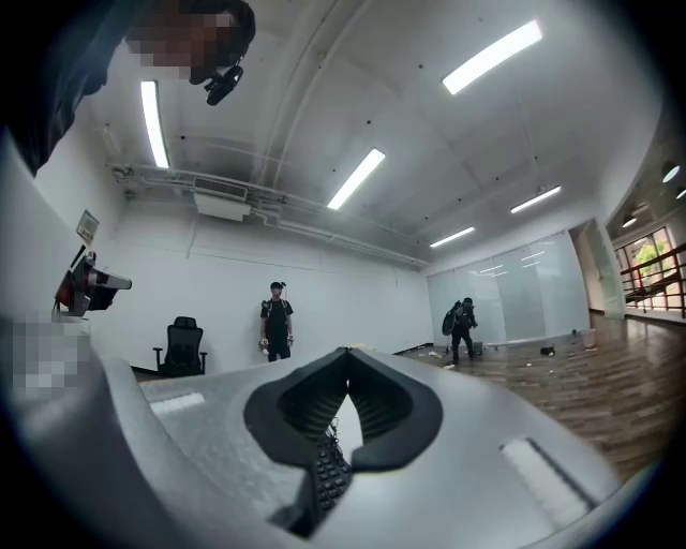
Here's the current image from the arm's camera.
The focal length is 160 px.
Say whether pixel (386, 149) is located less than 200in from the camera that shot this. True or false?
true

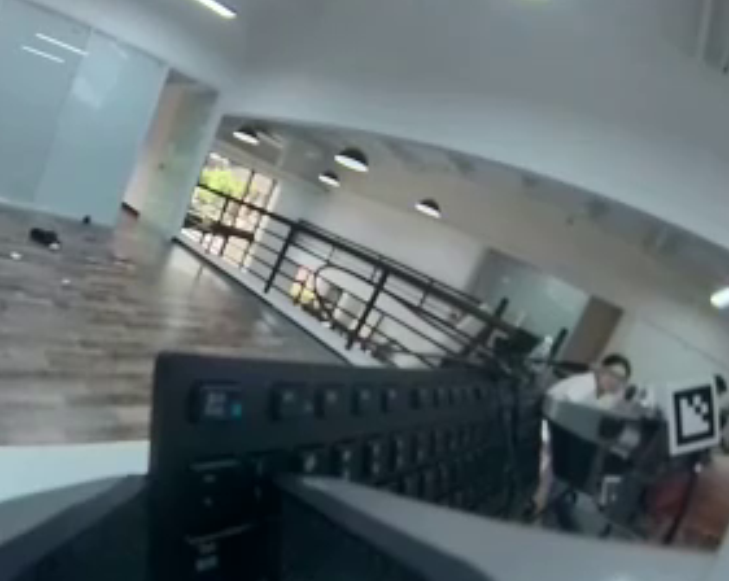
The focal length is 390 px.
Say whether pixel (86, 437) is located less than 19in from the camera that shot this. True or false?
false

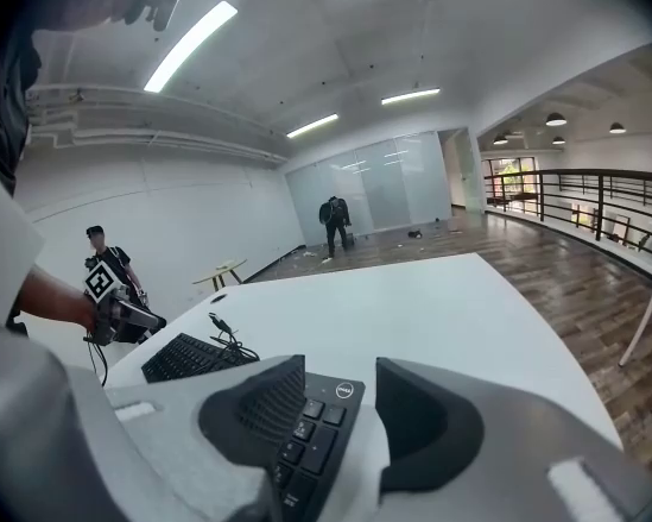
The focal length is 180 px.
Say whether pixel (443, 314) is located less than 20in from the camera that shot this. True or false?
true

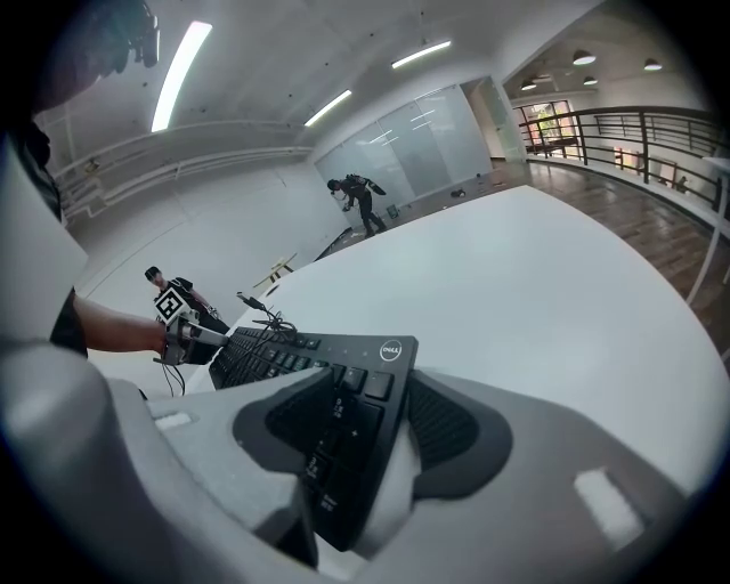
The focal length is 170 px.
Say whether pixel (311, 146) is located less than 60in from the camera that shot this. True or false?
false

